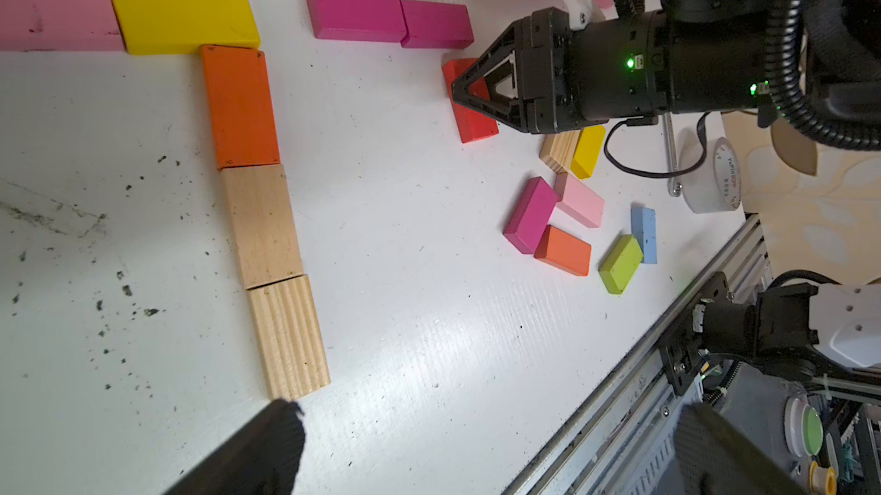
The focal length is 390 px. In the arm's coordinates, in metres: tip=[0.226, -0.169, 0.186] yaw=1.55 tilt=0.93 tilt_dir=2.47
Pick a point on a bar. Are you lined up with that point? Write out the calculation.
Bar: at (387, 17)
Going straight down, the gripper lands at: (313, 351)
Error right in the picture ≈ 0.027 m
Error up in the picture ≈ 0.203 m
Picture right, in the arm's axes = (cos(yaw), sin(yaw)) = (cos(1.55), sin(1.55)) = (0.021, 1.000)
Picture up, in the arm's axes = (-sin(yaw), cos(yaw)) = (-1.000, 0.021)
Move = error right × picture right + error up × picture up = 0.027 × (0.021, 1.000) + 0.203 × (-1.000, 0.021) = (-0.202, 0.031) m
Target = tip + move = (0.226, -0.169) + (-0.202, 0.031) = (0.024, -0.138) m
Distance to move = √((-0.202)² + 0.031²) = 0.204 m
Lined up (within 0.02 m)? 0.204 ≥ 0.02, so no
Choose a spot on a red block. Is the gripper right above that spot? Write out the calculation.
Red block: at (471, 125)
Going straight down, the gripper lands at: (313, 351)
Error right in the picture ≈ 0.103 m
Error up in the picture ≈ 0.149 m
Picture right, in the arm's axes = (cos(yaw), sin(yaw)) = (cos(1.55), sin(1.55)) = (0.021, 1.000)
Picture up, in the arm's axes = (-sin(yaw), cos(yaw)) = (-1.000, 0.021)
Move = error right × picture right + error up × picture up = 0.103 × (0.021, 1.000) + 0.149 × (-1.000, 0.021) = (-0.147, 0.106) m
Target = tip + move = (0.226, -0.169) + (-0.147, 0.106) = (0.079, -0.063) m
Distance to move = √((-0.147)² + 0.106²) = 0.181 m
Lined up (within 0.02 m)? 0.181 ≥ 0.02, so no
